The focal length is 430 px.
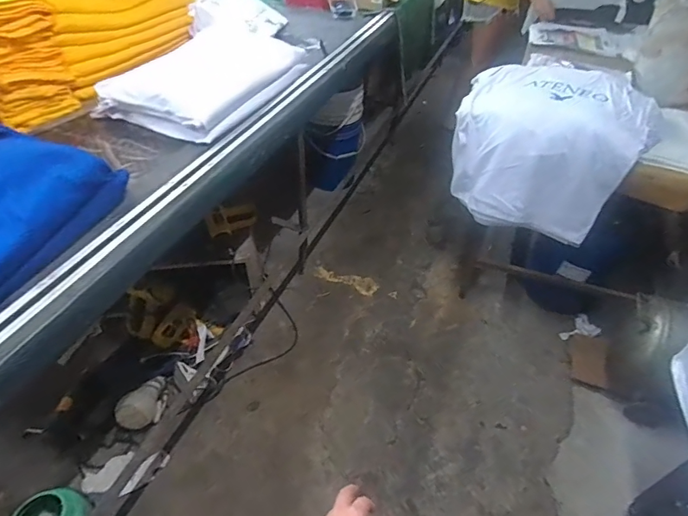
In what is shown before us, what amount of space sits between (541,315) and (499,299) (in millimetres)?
180

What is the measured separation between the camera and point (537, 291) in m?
1.729

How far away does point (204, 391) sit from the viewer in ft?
4.842

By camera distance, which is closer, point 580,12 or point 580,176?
point 580,176

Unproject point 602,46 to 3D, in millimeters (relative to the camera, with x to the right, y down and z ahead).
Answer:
(1225, -1000, 1996)

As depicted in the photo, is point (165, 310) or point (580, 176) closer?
point (580, 176)

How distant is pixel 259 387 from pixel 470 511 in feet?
2.529

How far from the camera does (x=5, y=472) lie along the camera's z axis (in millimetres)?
1334

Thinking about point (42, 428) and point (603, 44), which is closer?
point (42, 428)

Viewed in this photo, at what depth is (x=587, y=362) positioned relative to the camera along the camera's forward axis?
1619mm

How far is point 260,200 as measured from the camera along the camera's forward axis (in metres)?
1.664

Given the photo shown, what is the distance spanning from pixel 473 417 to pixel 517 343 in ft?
1.238

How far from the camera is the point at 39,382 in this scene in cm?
146.8

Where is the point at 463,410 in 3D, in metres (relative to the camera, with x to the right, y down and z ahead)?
(0.414, 0.523, 1.475)

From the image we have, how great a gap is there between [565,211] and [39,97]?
1.545 meters

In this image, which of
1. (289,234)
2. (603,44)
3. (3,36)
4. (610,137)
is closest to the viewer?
(3,36)

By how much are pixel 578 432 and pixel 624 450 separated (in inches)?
5.39

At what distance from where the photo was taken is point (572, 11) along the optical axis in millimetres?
2224

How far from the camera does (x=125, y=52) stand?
4.643 feet

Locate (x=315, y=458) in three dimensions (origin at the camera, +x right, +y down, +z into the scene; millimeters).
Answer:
(-87, 624, 1359)

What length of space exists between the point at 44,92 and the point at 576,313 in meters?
1.921

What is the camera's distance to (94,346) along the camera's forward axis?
158.1 centimetres

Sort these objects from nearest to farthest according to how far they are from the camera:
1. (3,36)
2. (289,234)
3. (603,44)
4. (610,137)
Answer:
(3,36), (610,137), (289,234), (603,44)
